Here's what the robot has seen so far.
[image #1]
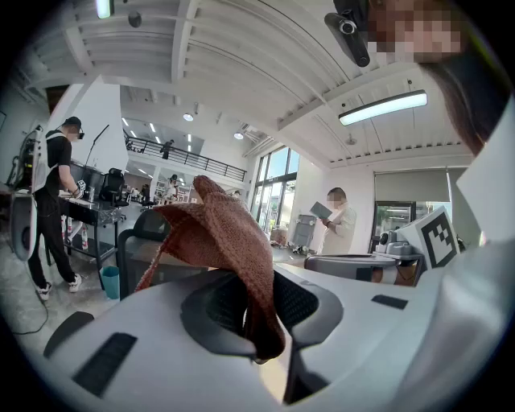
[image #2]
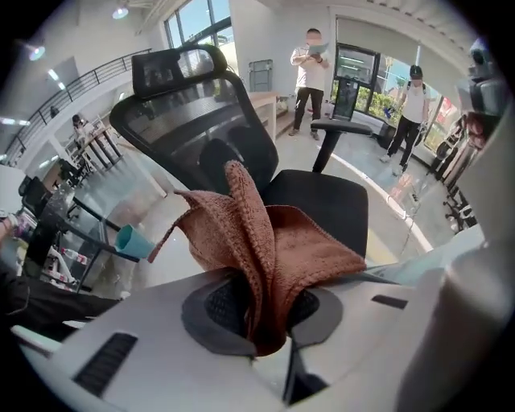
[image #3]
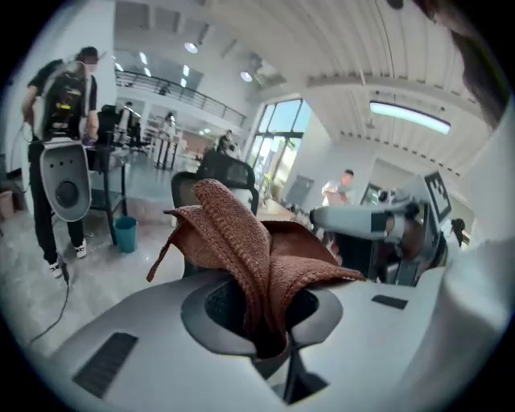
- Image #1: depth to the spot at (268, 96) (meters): 1.55
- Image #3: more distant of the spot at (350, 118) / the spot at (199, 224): spot at (350, 118)
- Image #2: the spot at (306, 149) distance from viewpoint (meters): 1.62
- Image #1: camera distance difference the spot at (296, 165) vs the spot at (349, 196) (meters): 2.09
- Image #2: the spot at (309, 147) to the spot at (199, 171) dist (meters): 1.77
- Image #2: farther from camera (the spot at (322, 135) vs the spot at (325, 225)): spot at (322, 135)
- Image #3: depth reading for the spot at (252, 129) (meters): 5.95
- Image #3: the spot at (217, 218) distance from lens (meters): 0.09
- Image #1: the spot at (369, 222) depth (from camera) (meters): 2.16
